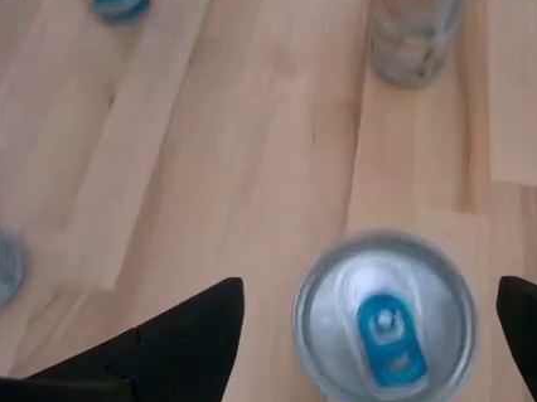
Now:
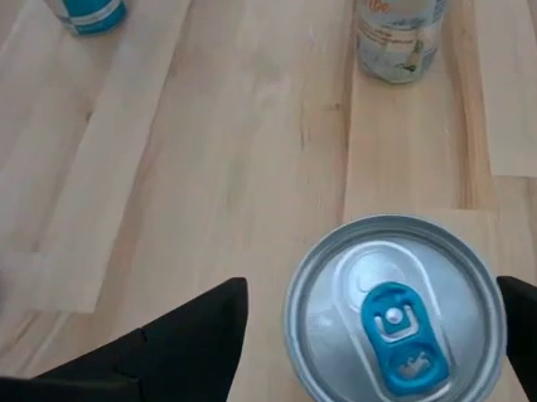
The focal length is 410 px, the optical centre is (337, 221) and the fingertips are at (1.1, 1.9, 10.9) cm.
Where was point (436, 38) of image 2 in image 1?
[447, 47]
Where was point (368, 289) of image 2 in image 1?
[364, 296]
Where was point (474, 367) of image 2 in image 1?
[450, 366]
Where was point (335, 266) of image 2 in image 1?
[338, 273]
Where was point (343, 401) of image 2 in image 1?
[339, 387]
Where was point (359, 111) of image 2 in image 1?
[369, 111]
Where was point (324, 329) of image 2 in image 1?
[325, 326]
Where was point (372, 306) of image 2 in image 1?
[366, 312]
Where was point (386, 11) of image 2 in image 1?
[400, 18]
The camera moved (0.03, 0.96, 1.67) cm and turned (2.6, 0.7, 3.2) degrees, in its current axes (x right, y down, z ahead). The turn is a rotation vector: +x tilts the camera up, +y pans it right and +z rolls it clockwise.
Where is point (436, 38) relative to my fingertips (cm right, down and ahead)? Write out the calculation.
Match in image 1: (447, 47)
Lens distortion: small
Without the rotation = (447, 47) rotated by (-2.6, -0.7, -3.2) degrees = (431, 63)
Shift in y = 63 - 38 = 25 px
Pixels from centre = 63 - 221 = -158 px
Depth = (focal length × move down - pixels from centre × move ahead) / shift = (410 × 0.96 - (-158) × 1.67) / 25 = (393.6 - (-263.86)) / 25 = 657.46 / 25 = 26.3 cm
Right of the camera ≈ 6.5 cm
Down from the camera ≈ -11.9 cm
From the fingertips = (right, down, depth) - fingertips = (6.5, -11.9, 26.3) - (1.1, 1.9, 10.9) = (5.4, -13.8, 15.4) cm
Between the fingers? no
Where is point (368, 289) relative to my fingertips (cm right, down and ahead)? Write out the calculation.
Match in image 1: (364, 296)
Lens distortion: small
Without the rotation = (364, 296) rotated by (-2.6, -0.7, -3.2) degrees = (364, 314)
Shift in y = 314 - 289 = 25 px
Pixels from centre = 314 - 221 = 93 px
Depth = (focal length × move down - pixels from centre × move ahead) / shift = (410 × 0.96 - 93 × 1.67) / 25 = (393.6 - 155.31) / 25 = 238.29 / 25 = 9.5 cm
Right of the camera = (x - centre x) × depth / focal length = (368 - 337) × 9.5 / 410 = 0.7 cm
Down from the camera = (y - centre y) × depth / focal length = (289 - 221) × 9.5 / 410 = 1.6 cm
From the fingertips = (right, down, depth) - fingertips = (0.7, 1.6, 9.5) - (1.1, 1.9, 10.9) = (-0.4, -0.3, -1.4) cm
Between the fingers? yes
